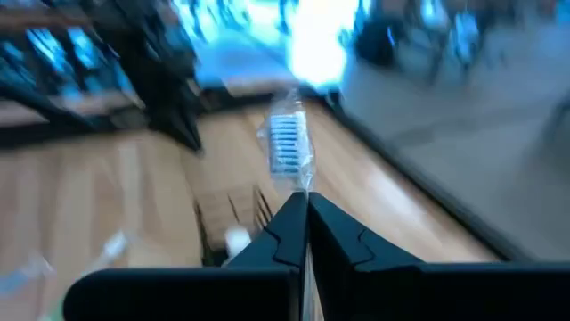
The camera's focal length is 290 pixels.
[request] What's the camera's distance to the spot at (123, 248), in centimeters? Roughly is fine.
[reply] 37
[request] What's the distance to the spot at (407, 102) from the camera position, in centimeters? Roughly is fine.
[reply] 264
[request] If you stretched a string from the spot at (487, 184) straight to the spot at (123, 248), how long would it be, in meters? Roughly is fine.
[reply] 2.10
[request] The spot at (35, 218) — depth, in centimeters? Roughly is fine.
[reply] 39
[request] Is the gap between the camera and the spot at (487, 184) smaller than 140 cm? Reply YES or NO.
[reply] NO
